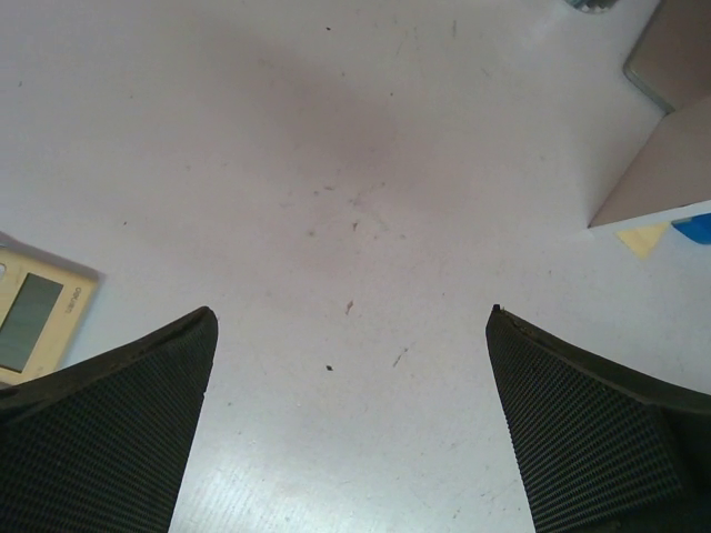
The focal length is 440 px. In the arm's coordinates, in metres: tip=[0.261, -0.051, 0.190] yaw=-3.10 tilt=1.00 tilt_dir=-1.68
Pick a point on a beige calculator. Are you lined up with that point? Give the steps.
Beige calculator: pixel (33, 317)
Where the gripper would land, going straight down: (295, 315)
Error right in the image ≈ -0.168 m
Error up in the image ≈ -0.001 m
Image right, in the arm's axes = (cos(yaw), sin(yaw)) = (cos(-3.10), sin(-3.10)) = (-0.999, -0.042)
Image up, in the arm's axes = (-sin(yaw), cos(yaw)) = (0.042, -0.999)
Move = error right × image right + error up × image up = -0.168 × (-0.999, -0.042) + (-0.001) × (0.042, -0.999) = (0.168, 0.008) m
Target = tip + move = (0.261, -0.051) + (0.168, 0.008) = (0.429, -0.043) m
Length of the move = √(0.168² + 0.008²) = 0.168 m
Lined up (within 0.02 m)? 0.168 ≥ 0.02, so no
